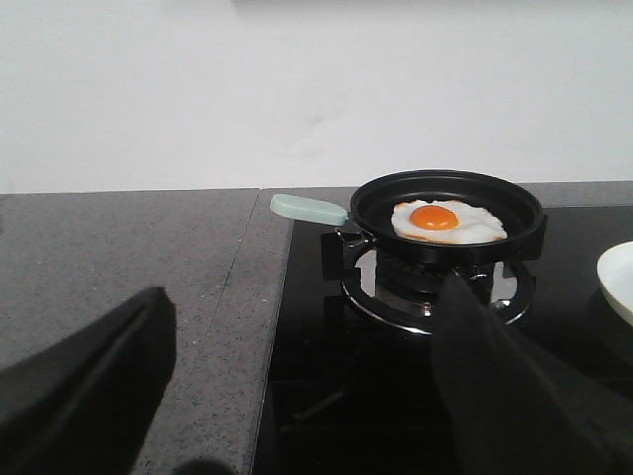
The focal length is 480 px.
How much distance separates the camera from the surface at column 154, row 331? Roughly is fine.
0.10 metres
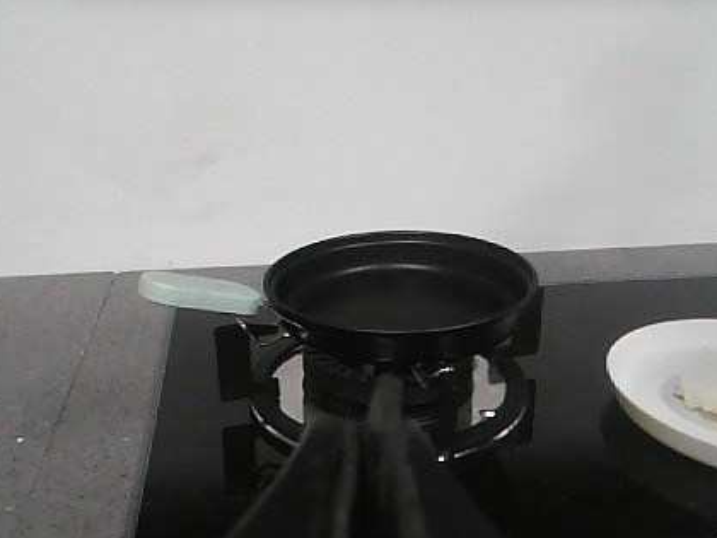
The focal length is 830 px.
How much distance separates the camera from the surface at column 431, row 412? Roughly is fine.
0.49 metres
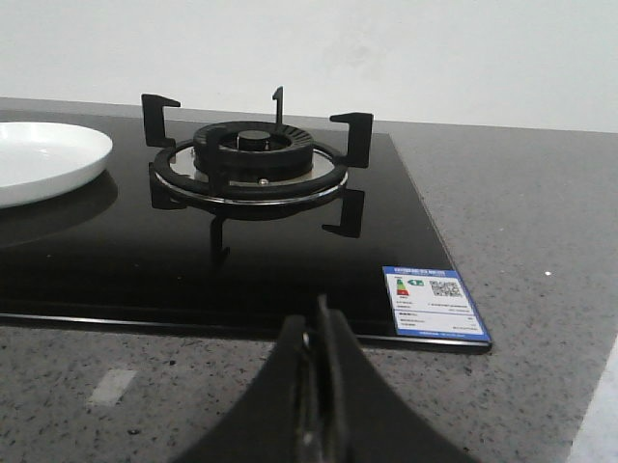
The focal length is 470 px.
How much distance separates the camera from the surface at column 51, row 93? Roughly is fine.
0.70 metres
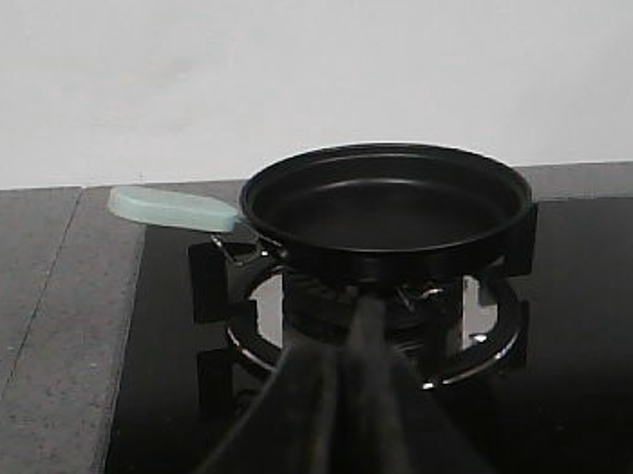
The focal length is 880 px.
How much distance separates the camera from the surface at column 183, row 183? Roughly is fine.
0.79 metres
